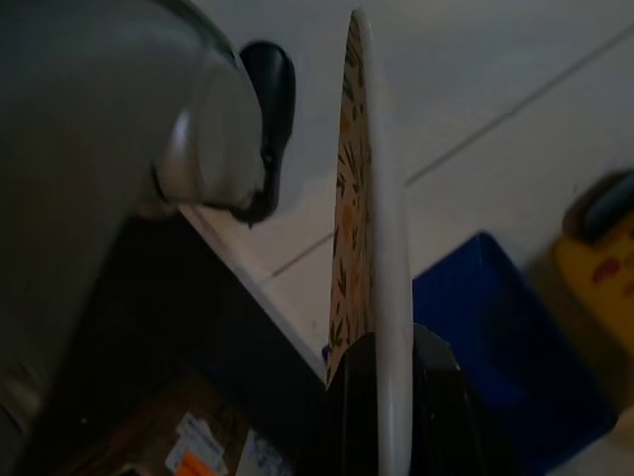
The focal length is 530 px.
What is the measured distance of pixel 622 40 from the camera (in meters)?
0.573

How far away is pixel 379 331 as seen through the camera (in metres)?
0.081

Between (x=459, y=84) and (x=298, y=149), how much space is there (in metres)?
0.201

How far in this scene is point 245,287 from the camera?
26.10 inches

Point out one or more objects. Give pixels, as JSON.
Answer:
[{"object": "flat patterned packet", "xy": [367, 271]}]

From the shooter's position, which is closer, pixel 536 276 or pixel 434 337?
pixel 434 337

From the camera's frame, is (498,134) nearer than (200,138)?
No

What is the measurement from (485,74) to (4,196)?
1.819ft

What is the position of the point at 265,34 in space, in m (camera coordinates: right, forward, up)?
(-0.056, 0.582, 0.224)

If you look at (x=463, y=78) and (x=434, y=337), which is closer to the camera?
(x=434, y=337)

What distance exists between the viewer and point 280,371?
696 millimetres

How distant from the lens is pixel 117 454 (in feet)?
1.900

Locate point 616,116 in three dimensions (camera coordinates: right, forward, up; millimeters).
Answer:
(350, 591, 143)

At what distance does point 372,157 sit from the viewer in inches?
3.80

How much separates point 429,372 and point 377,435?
1.3 cm

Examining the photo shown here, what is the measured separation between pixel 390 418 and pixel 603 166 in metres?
0.637

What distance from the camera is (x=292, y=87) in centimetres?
59.5

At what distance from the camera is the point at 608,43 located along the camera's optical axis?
0.575 meters
